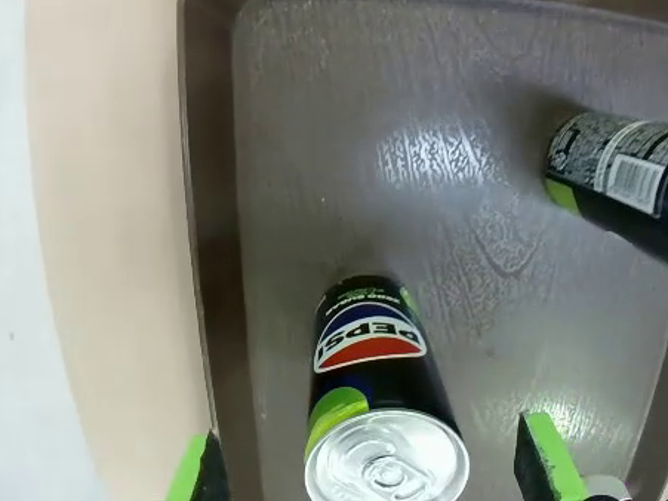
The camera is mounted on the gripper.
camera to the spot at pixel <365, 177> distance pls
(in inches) The camera is separated from the spot at pixel <365, 177> by 9.8 in.
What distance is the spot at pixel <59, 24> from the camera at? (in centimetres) Seen from the camera, the spot at pixel <59, 24> lies at a depth of 22.2 cm.
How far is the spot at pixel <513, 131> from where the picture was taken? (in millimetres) From the viewpoint of this photo, the spot at pixel <513, 131> is 243 mm away.
